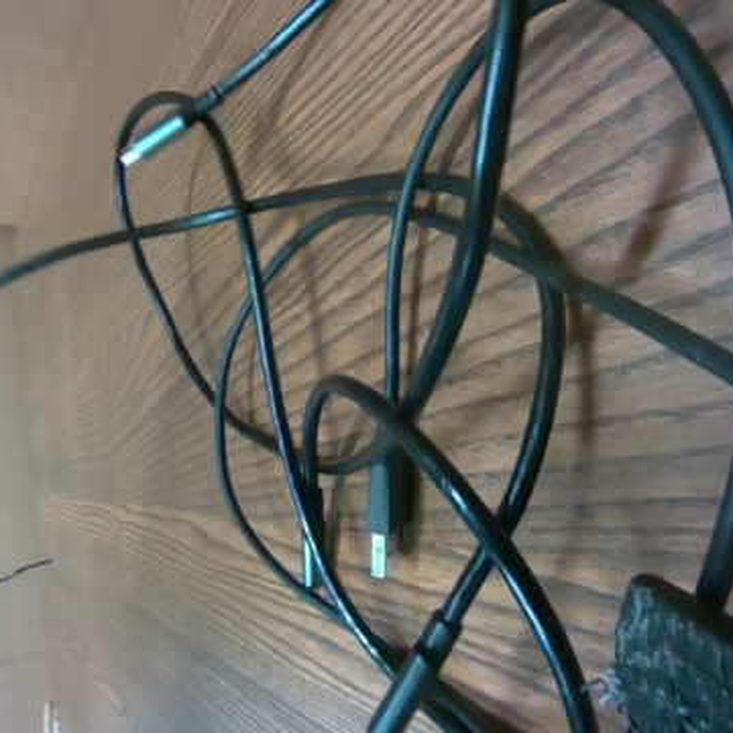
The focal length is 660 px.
Operator: Depth of the small plug connector at <393, 477> from the viewer?
A: 13.1 cm
B: 18.9 cm
Robot: B
Operator: State the lateral offset of the small plug connector at <393, 477> with respect to the gripper tips.
A: 2.6 cm left
B: 2.6 cm right
Robot: B
